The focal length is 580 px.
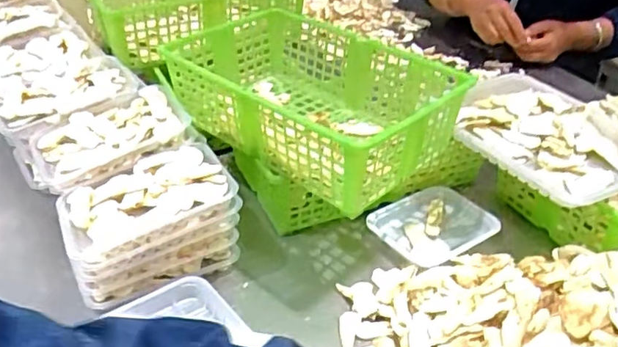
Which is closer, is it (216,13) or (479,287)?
(479,287)

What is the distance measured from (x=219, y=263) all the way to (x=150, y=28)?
41.4cm

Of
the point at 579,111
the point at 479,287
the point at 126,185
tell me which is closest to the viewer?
the point at 479,287

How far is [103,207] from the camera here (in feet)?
2.07

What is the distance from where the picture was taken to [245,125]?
673 mm

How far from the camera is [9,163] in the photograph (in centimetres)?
86.1

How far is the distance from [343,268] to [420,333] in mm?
140

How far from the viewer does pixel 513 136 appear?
69.7 cm

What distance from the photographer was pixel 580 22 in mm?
1091

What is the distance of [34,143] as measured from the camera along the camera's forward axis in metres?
0.71

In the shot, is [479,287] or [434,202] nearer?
[479,287]

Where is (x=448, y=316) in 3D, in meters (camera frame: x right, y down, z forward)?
(0.135, 0.138, 0.564)

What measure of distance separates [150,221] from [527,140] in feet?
1.44

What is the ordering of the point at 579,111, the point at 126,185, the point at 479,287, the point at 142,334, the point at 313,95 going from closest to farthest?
the point at 142,334, the point at 479,287, the point at 126,185, the point at 579,111, the point at 313,95

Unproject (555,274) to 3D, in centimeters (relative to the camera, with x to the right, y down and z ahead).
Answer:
(25.2, 10.4, 60.2)

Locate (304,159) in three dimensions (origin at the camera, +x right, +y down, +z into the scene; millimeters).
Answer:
(-5, -15, 624)

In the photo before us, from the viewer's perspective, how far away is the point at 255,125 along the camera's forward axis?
0.66 meters

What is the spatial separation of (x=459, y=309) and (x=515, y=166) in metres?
0.19

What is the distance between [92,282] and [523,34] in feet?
2.77

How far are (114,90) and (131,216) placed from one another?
0.24m

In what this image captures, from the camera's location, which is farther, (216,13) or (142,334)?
(216,13)

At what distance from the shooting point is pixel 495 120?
2.348 feet

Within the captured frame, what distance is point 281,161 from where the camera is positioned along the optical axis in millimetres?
655
